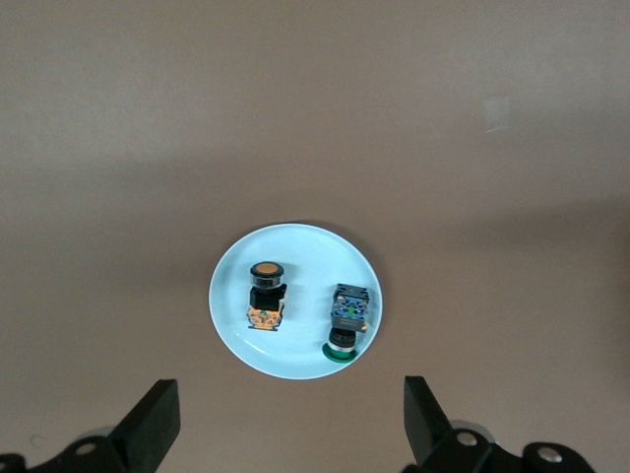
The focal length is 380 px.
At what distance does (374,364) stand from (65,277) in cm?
36.8

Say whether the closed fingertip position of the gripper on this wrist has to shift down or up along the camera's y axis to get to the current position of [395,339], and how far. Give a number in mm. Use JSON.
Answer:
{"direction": "down", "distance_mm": 50}

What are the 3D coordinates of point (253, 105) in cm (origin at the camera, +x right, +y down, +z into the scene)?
(-6.2, -12.9, 36.3)

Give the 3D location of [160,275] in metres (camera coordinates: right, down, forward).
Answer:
(-0.175, 0.039, 0.423)

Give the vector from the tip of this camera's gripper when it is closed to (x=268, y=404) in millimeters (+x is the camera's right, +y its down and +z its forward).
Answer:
(-51, 140, 306)

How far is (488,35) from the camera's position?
0.335m

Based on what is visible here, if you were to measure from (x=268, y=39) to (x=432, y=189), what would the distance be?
0.210 metres

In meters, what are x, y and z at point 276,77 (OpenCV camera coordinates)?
(-0.039, -0.152, 0.355)

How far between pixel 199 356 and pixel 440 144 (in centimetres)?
35.8

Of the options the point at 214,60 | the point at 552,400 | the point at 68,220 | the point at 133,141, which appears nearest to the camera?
the point at 214,60

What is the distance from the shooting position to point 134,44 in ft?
1.154

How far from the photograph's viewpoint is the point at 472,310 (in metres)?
0.418

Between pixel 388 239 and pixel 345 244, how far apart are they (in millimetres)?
46

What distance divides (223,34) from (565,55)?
30.7cm

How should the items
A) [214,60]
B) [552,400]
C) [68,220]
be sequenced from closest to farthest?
[214,60] < [68,220] < [552,400]

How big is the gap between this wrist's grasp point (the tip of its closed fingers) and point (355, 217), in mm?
249

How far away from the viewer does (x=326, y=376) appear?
454 millimetres

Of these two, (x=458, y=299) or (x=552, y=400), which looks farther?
(x=552, y=400)

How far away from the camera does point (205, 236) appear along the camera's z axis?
40.6cm

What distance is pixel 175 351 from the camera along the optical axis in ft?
1.486

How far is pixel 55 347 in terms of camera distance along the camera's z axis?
1.508ft

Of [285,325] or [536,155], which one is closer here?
[536,155]

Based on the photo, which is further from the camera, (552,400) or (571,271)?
(552,400)

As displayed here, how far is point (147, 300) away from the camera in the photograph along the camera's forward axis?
1.422 feet

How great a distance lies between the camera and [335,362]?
433 millimetres

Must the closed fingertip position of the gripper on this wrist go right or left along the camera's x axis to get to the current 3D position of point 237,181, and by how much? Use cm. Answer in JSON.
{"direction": "left", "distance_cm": 7.1}

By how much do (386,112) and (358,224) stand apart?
11.2 cm
